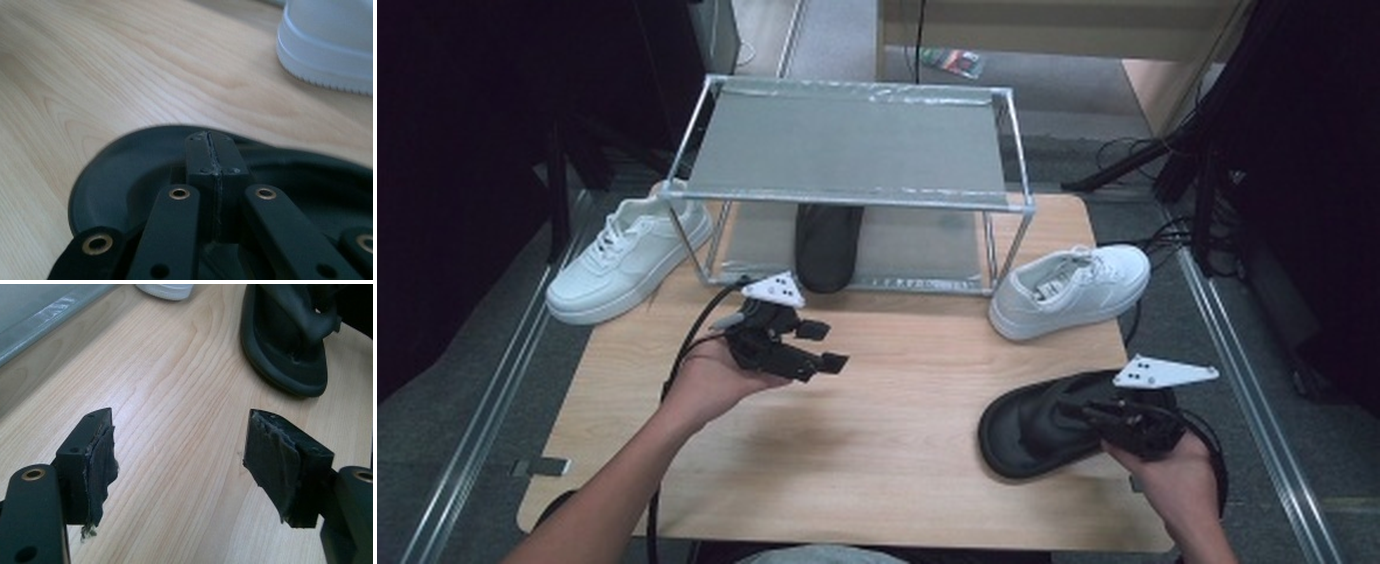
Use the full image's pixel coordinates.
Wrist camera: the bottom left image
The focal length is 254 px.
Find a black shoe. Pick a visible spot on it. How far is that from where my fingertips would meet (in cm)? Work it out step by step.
Where the fingertips would meet: pixel (177, 428), depth ≈ 11.2 cm
Black shoe: pixel (281, 348), depth ≈ 30.3 cm
Forward = object depth - fingertip depth = 30.3 - 11.2 = 19.1 cm
Right of the fingertips ≈ 14.2 cm
Down from the fingertips ≈ -9.3 cm
Total distance = √(forward² + right² + down²) = √(19.1² + 14.2² + (-9.3)²) = 25.6 cm
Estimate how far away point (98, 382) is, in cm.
24.6
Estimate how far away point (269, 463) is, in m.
0.090
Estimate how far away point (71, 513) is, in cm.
7.7
